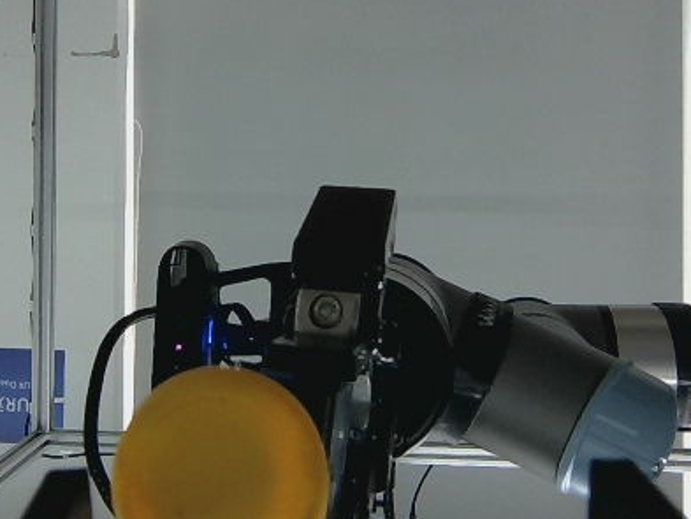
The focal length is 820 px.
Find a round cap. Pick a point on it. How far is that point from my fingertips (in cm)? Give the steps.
Where the fingertips would meet: pixel (334, 482), depth ≈ 16.0 cm
Round cap: pixel (222, 477), depth ≈ 17.6 cm
Forward = object depth - fingertip depth = 17.6 - 16.0 = 1.6 cm
Right of the fingertips ≈ -2.3 cm
Down from the fingertips ≈ 0.5 cm
Straight-line distance = sqrt(forward^2 + right^2 + down^2) = sqrt(1.6^2 + (-2.3)^2 + 0.5^2) = 2.8 cm
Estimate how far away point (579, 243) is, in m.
2.482
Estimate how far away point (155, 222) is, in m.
2.633
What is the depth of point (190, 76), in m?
2.614
